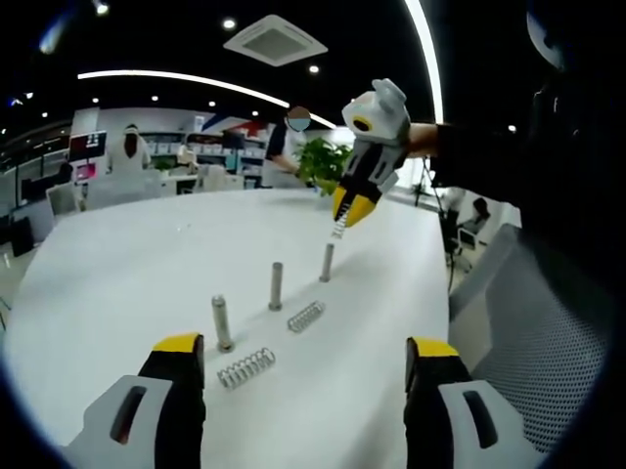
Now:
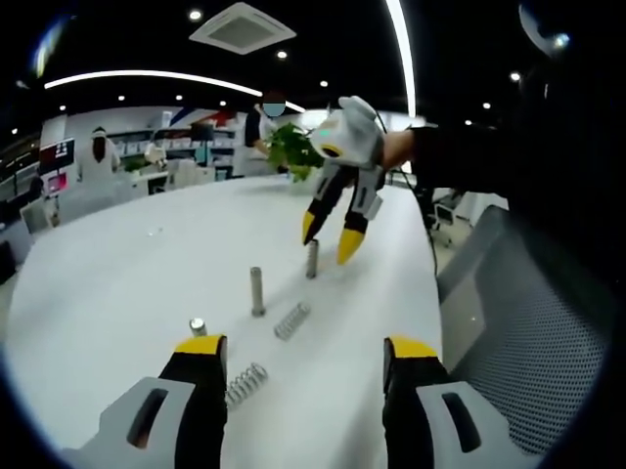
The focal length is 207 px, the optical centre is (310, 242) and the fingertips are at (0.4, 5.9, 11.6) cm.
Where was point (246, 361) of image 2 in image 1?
[258, 345]
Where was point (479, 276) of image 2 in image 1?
[490, 292]
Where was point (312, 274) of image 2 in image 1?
[326, 278]
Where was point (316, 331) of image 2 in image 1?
[329, 329]
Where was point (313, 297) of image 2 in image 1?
[327, 298]
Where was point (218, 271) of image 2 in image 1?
[240, 268]
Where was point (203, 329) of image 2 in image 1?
[223, 308]
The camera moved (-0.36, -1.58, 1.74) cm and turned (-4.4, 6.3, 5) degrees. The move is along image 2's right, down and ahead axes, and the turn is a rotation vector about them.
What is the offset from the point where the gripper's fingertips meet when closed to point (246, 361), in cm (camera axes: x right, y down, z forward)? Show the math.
Match in image 1: (258, 345)
Lens distortion: too large to triangulate
Depth: about 15.8 cm
Right of the camera: about -5.7 cm
Down from the camera: about 10.7 cm
Offset = (right, down, depth) - fingertips = (-5.7, 10.7, 15.8) - (0.4, 5.9, 11.6) = (-6.1, 4.8, 4.2) cm
Between the fingers? no
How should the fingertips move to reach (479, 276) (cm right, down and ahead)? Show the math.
Match in image 1: (490, 292)
Lens distortion: too large to triangulate
Depth: about 22.6 cm
Right of the camera: about 25.0 cm
Down from the camera: about 5.0 cm
Offset = (right, down, depth) - fingertips = (25.0, 5.0, 22.6) - (0.4, 5.9, 11.6) = (24.6, -0.9, 11.0) cm
Between the fingers? no
